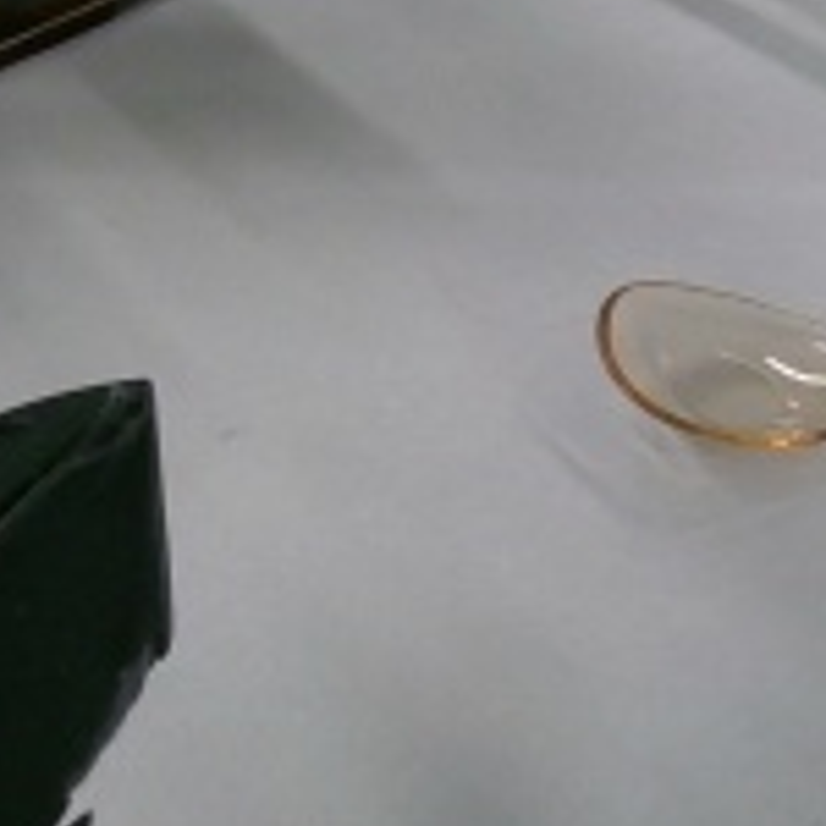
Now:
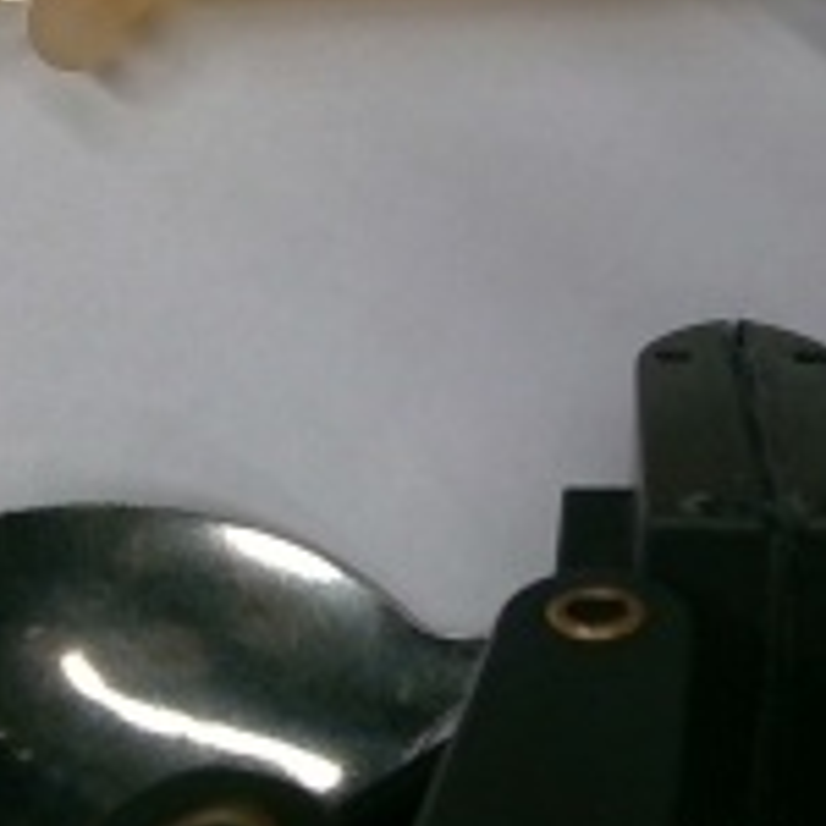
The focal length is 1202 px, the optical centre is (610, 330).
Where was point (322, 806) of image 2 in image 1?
on the gripper
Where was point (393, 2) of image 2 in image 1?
out of view
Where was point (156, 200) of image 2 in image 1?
out of view
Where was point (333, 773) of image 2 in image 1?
out of view
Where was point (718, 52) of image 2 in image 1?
out of view
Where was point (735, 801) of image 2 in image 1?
out of view
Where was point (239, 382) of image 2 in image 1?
out of view
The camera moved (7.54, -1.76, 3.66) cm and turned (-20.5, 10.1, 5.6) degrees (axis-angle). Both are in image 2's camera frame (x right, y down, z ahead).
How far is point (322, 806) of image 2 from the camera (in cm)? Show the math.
Same point in image 1: it moves with the camera, so can't triangulate
Depth ≈ 5.6 cm
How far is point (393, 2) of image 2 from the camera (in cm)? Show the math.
Same point in image 1: out of view, so can't triangulate
Depth ≈ 13.0 cm
